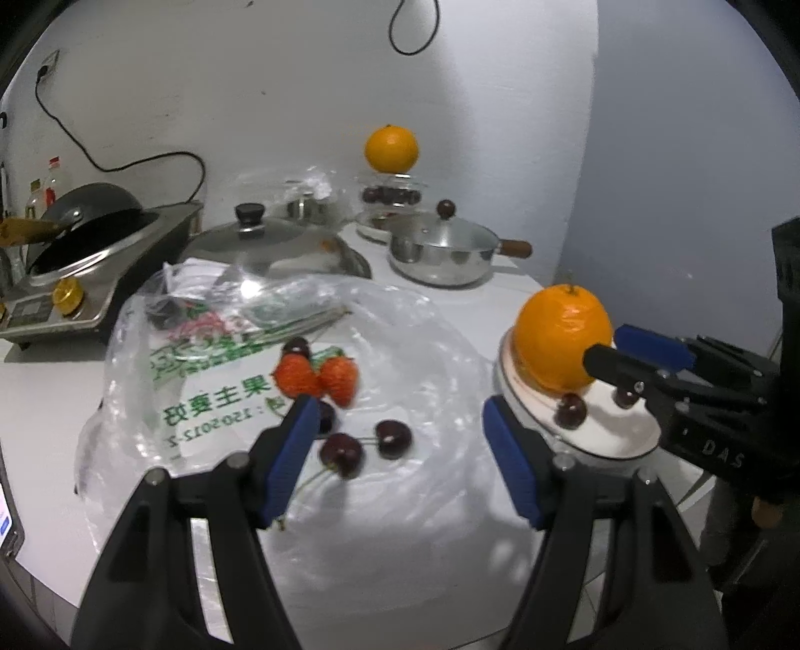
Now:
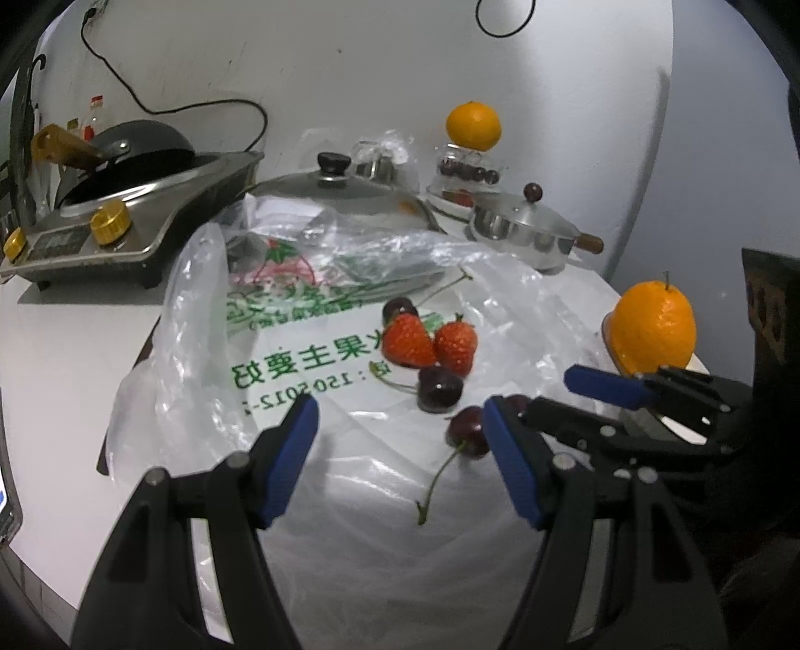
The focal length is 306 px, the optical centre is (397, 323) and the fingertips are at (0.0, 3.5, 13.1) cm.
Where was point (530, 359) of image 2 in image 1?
[415, 383]
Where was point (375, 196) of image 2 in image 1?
[291, 239]
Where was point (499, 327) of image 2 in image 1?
[387, 355]
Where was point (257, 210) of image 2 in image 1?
[174, 276]
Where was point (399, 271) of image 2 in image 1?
[293, 314]
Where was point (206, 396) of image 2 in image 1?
[138, 435]
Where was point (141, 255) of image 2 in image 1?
[93, 322]
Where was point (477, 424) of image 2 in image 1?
[341, 448]
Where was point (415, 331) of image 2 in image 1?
[297, 370]
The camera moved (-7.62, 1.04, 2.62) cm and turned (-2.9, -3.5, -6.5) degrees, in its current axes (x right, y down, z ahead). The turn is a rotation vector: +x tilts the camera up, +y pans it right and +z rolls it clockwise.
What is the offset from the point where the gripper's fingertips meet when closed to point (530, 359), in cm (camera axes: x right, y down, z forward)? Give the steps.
In image 1: (415, 383)
Lens distortion: too large to triangulate
Depth by eye ~ 21.3 cm
Right of the camera ~ 9.9 cm
Down from the camera ~ 2.7 cm
Offset = (right, down, depth) - fingertips = (9.9, 2.7, 21.3) - (0.0, 3.5, 13.1) = (9.9, -0.8, 8.2) cm
Would closing now pinch that exact spot? no
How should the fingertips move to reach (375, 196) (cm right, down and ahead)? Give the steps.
In image 1: (291, 239)
Lens distortion: too large to triangulate
Depth by eye ~ 32.7 cm
Right of the camera ~ -2.5 cm
Down from the camera ~ -14.4 cm
Offset = (right, down, depth) - fingertips = (-2.5, -14.4, 32.7) - (0.0, 3.5, 13.1) = (-2.5, -17.9, 19.6) cm
Would closing now pinch that exact spot? no
